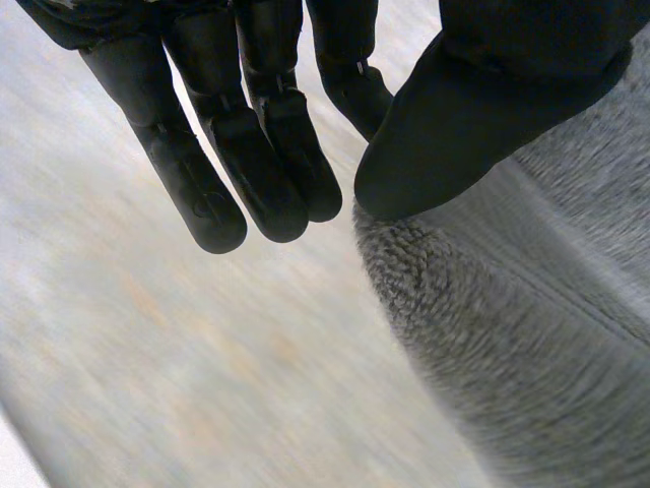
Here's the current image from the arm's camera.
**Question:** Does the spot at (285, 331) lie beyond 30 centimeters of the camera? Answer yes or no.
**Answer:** Yes.

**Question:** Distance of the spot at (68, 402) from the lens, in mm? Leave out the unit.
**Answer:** 522

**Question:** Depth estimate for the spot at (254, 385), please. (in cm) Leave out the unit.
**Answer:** 51

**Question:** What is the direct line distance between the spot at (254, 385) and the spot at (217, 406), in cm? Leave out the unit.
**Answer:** 5

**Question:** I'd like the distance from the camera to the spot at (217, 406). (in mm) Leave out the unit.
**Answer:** 506

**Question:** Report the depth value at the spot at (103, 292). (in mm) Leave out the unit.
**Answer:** 563

